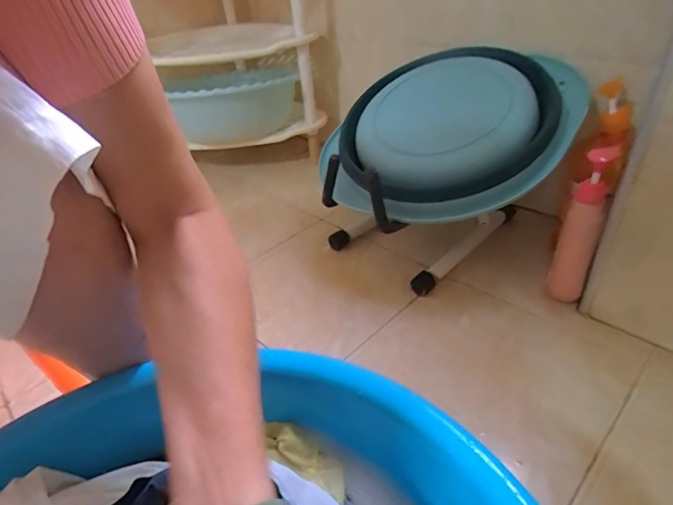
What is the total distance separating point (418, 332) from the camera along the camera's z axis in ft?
2.097

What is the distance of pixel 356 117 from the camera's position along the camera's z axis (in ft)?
2.388

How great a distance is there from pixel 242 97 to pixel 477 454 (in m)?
1.052

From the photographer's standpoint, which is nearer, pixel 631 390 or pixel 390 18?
pixel 631 390

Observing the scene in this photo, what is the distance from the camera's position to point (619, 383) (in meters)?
0.521

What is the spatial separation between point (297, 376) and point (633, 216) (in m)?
0.463

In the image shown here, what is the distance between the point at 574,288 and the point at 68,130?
26.40 inches

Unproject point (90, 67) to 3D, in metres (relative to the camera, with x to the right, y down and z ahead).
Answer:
(-0.119, -0.089, 0.209)

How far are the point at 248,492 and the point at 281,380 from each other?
0.516ft

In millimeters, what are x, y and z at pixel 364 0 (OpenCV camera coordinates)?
(62, -566, 972)

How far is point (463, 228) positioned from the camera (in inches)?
27.74

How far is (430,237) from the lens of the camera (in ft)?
2.476

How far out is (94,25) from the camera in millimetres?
208

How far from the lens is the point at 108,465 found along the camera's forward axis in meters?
0.370

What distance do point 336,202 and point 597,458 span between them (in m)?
0.468

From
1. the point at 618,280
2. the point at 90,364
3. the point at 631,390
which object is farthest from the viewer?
the point at 618,280

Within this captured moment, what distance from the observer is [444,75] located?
843 mm

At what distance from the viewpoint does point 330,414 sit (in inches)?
15.04

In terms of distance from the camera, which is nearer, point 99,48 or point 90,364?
point 99,48

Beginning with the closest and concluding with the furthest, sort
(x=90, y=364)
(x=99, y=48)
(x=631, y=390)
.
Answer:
(x=99, y=48) → (x=90, y=364) → (x=631, y=390)

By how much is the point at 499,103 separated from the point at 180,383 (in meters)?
0.696

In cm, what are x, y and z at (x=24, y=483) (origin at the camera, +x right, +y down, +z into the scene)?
(-24.0, 17.8, 33.2)

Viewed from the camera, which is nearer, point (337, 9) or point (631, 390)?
point (631, 390)
